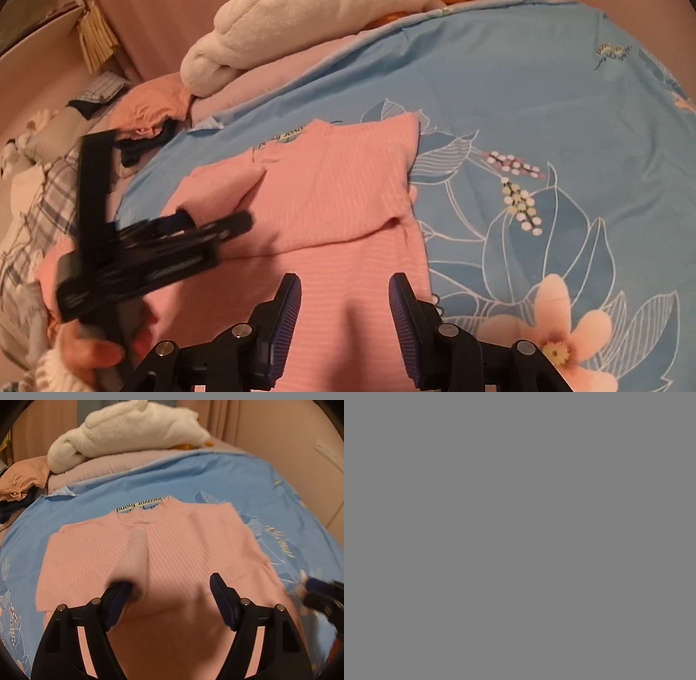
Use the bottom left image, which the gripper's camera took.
measured distance the surface at (228, 580) to the light blue floral quilt seen at (225, 482): 29 cm
the surface at (254, 501) observed depth: 30 cm
straight-line distance the surface at (90, 553) to the surface at (188, 433): 43 cm
viewer distance to the light blue floral quilt seen at (225, 482): 33 cm
the surface at (228, 580) z-depth: 16 cm
the surface at (102, 600) camera depth: 7 cm
